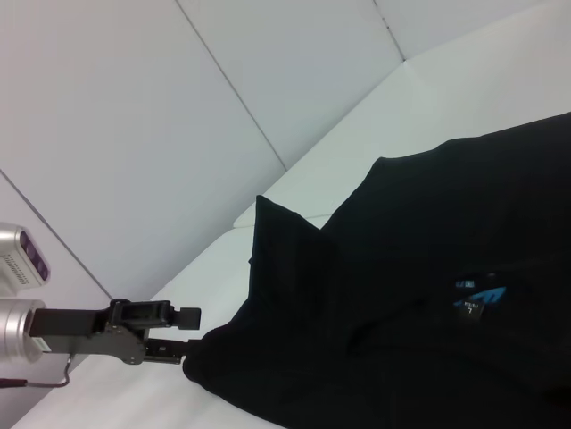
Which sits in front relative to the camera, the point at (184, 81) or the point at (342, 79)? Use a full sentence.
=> Of the point at (184, 81) and the point at (342, 79), the lower depth value goes to the point at (184, 81).
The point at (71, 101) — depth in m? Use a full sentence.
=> The point at (71, 101) lies at roughly 0.825 m from the camera.
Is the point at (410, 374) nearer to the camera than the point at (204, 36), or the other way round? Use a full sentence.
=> Of the point at (410, 374) and the point at (204, 36), the one nearer the lens is the point at (410, 374).
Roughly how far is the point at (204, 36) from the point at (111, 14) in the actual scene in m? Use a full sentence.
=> The distance of the point at (204, 36) from the point at (111, 14) is about 0.159 m.
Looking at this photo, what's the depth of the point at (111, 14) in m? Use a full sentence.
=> The distance from the camera to the point at (111, 14) is 0.858 m.
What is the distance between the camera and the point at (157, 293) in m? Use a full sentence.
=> Along the camera's viewing axis, the point at (157, 293) is 0.897 m out.
